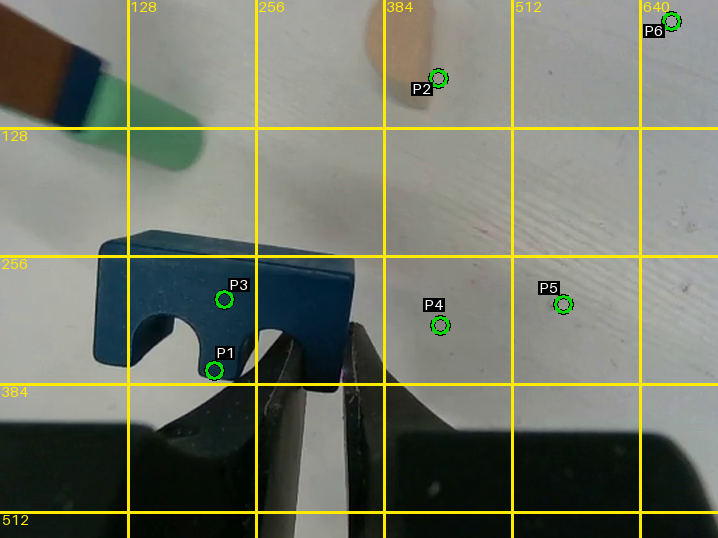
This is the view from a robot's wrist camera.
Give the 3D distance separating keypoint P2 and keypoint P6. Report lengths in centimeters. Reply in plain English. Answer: Around 8.9 centimetres, point to point.
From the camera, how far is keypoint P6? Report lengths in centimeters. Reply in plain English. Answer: Around 19.8 centimetres.
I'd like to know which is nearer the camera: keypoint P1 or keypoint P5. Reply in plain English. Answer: That would be keypoint P1.
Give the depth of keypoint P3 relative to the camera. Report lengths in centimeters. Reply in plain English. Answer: The depth is 12.1 centimetres.
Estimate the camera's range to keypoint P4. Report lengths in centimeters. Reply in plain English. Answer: That's 21.8 centimetres.
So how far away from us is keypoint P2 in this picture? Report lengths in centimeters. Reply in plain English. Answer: Somewhere near 22.2 centimetres.
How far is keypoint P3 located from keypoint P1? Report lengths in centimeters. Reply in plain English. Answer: Just about 1.8 centimetres.
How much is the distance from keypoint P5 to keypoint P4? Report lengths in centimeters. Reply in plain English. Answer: The distance is about 4.9 centimetres.
